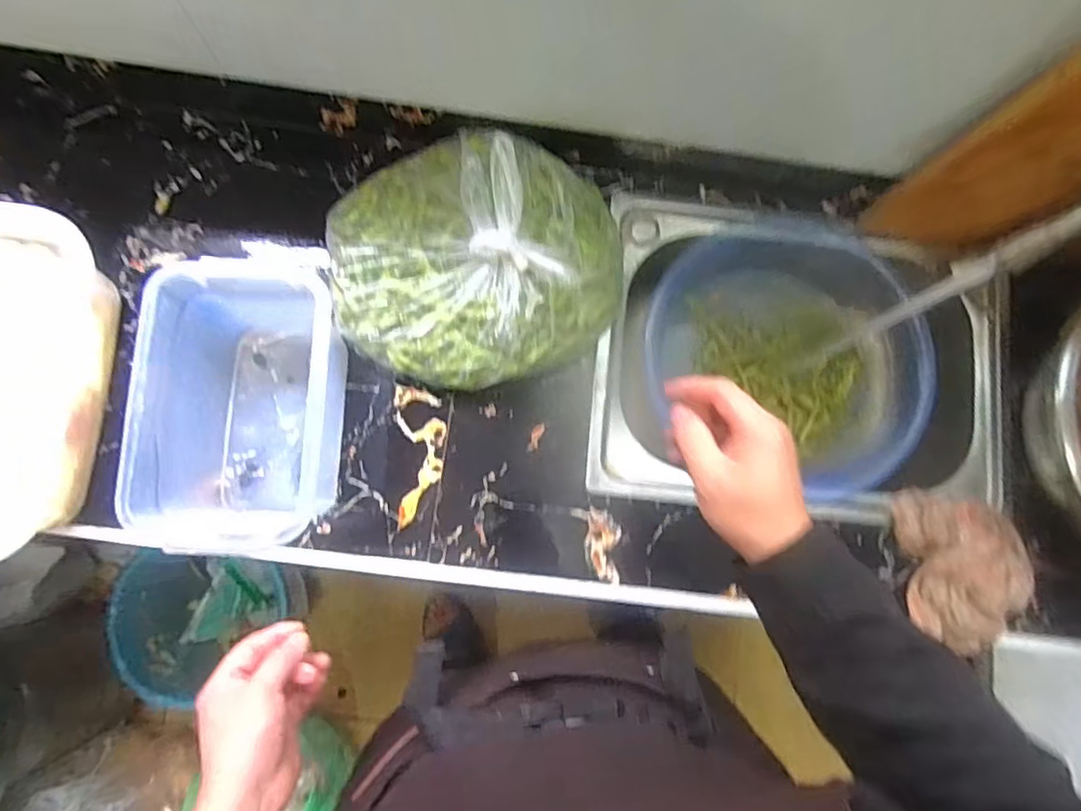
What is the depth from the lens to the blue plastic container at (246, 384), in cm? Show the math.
Opposite edges: (231, 258), (231, 548)
Real size across the view ≈ 27.5 cm
Apparent size = 548 − 258 = 290 px
Focal length ≈ 630 px
Depth = focal length × real size / apparent size = 630 × 27.5 / 290 = 59.7 cm
